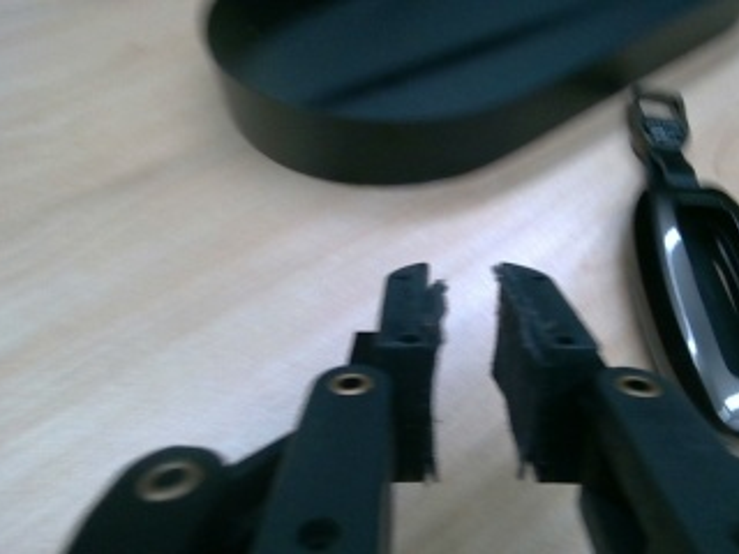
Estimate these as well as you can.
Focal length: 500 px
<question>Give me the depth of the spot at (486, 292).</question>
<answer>0.157 metres</answer>
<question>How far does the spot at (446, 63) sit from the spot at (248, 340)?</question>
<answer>0.155 metres</answer>
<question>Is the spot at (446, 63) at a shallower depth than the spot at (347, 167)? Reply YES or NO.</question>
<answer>NO</answer>
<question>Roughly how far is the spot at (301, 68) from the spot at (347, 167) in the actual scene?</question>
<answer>0.077 metres</answer>
